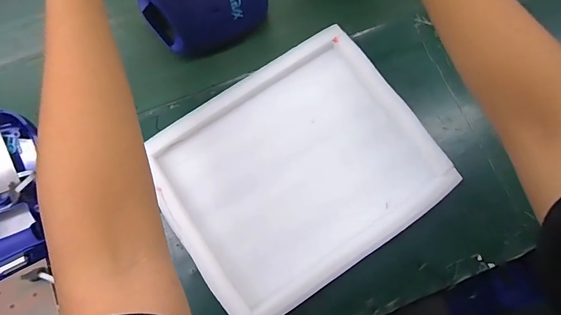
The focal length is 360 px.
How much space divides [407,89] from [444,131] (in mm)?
89

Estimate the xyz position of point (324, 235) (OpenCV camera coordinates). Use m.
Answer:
(0.063, 0.112, 0.513)

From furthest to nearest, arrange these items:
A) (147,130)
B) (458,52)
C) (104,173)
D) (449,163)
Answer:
(147,130), (449,163), (458,52), (104,173)

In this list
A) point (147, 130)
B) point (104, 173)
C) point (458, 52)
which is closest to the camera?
point (104, 173)

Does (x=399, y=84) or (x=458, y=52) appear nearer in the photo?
(x=458, y=52)

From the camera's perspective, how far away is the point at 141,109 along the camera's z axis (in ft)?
1.819

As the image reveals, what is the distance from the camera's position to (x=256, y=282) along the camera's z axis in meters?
0.484

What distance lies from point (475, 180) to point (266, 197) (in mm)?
304

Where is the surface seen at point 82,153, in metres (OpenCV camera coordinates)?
(-0.141, -0.003, 0.259)

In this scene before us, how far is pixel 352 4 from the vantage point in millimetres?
600

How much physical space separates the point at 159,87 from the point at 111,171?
332 millimetres

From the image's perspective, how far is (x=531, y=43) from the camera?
12.64 inches

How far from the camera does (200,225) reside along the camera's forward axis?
48.7cm

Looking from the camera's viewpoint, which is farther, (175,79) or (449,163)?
(175,79)

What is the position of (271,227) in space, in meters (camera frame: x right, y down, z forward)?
(-0.013, 0.099, 0.510)

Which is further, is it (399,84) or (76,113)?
(399,84)

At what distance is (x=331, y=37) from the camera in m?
0.538

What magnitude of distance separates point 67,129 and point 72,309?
126 millimetres

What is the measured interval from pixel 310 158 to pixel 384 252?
6.72 inches

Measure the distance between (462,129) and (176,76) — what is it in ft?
1.477

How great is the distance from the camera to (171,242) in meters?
0.500

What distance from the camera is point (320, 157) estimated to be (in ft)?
1.746

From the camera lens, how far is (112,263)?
0.822 feet
